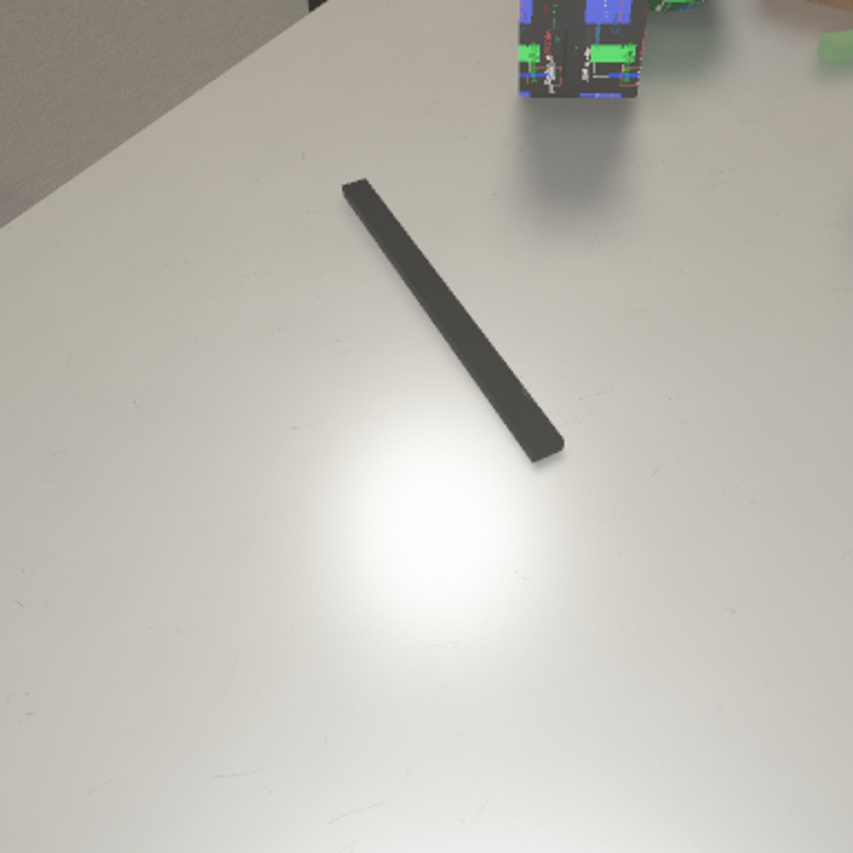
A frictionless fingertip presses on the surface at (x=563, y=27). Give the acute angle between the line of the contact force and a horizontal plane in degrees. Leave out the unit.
0

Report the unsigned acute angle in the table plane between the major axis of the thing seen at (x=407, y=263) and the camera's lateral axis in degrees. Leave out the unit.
65

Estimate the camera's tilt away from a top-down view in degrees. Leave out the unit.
40

